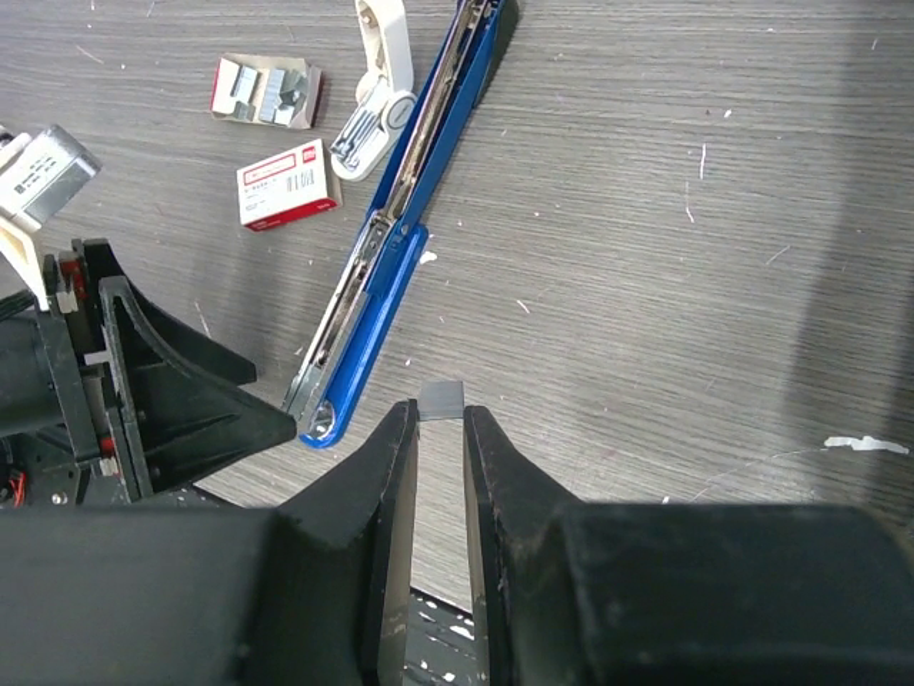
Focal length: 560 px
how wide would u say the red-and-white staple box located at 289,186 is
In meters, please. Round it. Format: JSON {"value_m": 0.04}
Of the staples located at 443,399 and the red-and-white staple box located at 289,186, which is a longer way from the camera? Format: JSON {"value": "red-and-white staple box"}
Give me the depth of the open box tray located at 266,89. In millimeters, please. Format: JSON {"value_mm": 371}
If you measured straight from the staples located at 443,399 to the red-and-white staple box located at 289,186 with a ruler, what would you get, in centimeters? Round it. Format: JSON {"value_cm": 24}
